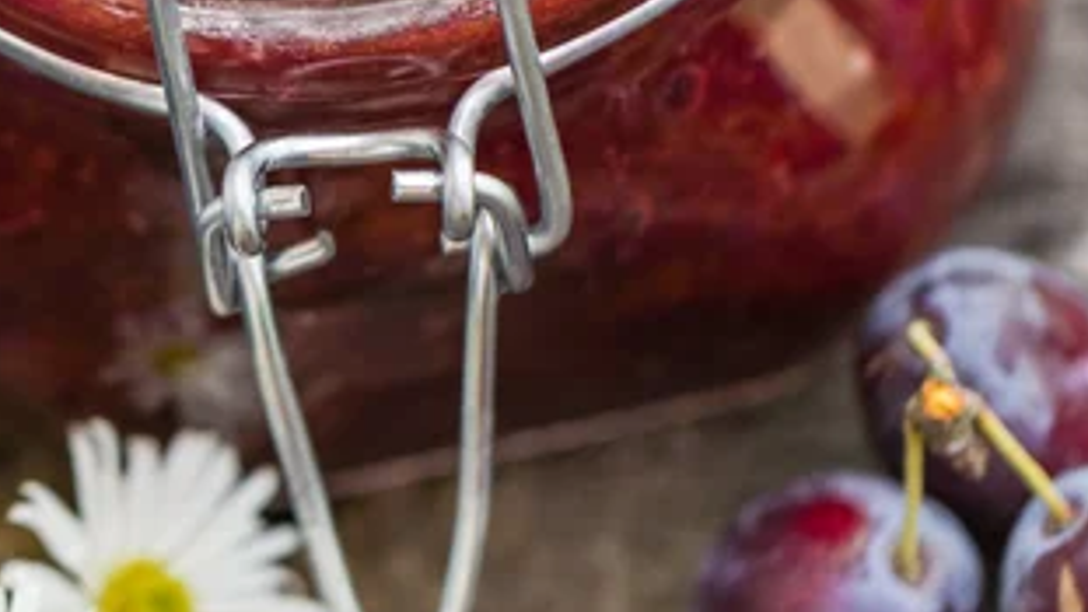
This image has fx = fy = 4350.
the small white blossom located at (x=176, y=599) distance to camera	33.7 cm
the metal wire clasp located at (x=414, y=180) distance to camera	29.8 cm
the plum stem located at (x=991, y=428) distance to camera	32.6 cm
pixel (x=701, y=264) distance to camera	33.8 cm
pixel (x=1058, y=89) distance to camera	38.3 cm
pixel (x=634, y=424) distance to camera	36.6 cm
